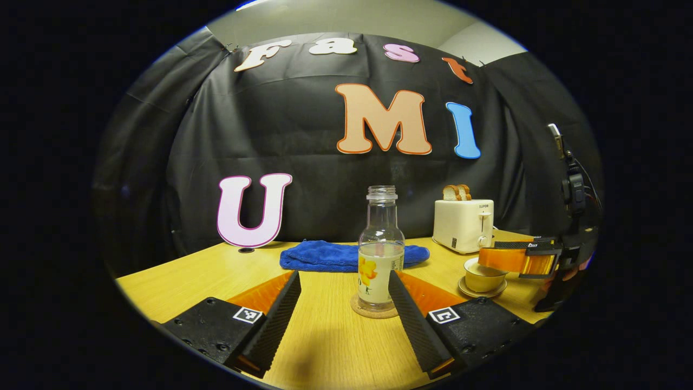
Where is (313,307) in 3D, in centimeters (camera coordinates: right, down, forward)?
(-4.6, 17.9, 20.2)

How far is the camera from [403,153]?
22.51 inches

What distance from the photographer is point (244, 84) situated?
509mm

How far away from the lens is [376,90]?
1.753 feet

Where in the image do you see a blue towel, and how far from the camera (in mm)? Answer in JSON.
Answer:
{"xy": [325, 255], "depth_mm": 375}

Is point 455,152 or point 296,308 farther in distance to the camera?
point 455,152

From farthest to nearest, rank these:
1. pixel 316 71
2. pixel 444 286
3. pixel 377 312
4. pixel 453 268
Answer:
pixel 316 71
pixel 453 268
pixel 444 286
pixel 377 312

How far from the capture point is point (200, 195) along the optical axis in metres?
0.486

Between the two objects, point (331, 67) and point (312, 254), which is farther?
point (331, 67)

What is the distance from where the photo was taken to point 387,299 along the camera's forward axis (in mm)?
175

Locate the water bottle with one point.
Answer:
(381, 249)

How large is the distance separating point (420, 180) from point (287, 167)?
18.76 inches

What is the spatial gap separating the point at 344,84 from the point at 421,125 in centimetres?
34.4

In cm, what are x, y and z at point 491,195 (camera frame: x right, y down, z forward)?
(63.3, -1.7, 55.4)

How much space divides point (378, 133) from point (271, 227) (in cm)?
49.7

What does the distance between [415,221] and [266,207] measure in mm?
529

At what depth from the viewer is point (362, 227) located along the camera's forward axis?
598mm

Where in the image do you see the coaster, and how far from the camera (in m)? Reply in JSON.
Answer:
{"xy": [373, 311], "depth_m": 0.179}

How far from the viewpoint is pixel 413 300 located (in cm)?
8.6

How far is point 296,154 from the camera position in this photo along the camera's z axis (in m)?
0.559
